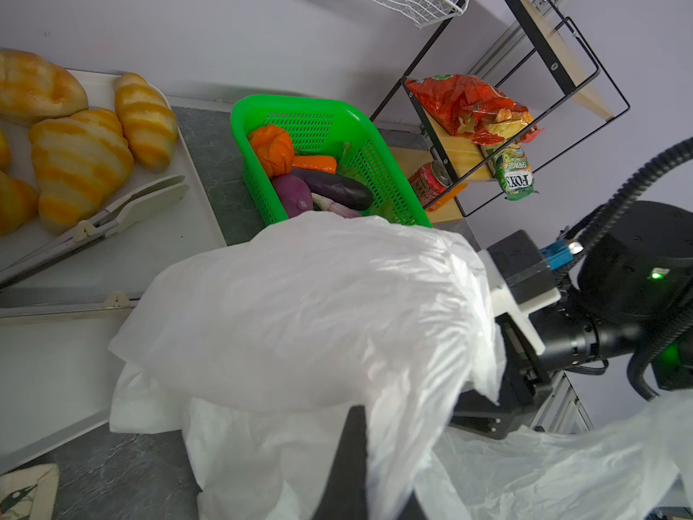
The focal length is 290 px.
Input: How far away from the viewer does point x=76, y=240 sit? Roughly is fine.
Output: Approx. 29 cm.
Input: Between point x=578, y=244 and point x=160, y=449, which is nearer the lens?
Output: Point x=578, y=244.
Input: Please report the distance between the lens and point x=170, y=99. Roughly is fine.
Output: Approx. 45 cm.
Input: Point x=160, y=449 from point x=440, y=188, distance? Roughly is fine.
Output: Approx. 50 cm.
